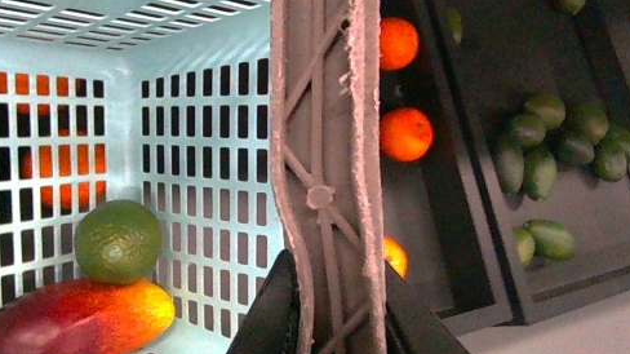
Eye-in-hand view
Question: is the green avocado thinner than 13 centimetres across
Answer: yes

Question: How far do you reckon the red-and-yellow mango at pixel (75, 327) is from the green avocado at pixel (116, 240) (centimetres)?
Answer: about 5.6 centimetres

